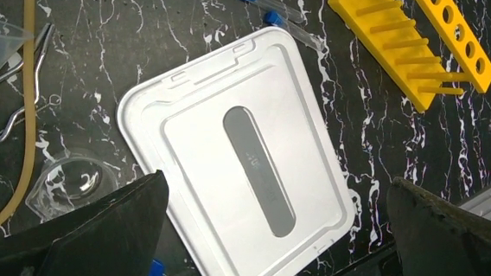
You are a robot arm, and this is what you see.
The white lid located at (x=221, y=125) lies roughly 10.1 inches from the fingertips.
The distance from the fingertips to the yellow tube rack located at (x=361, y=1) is 15.6 inches.
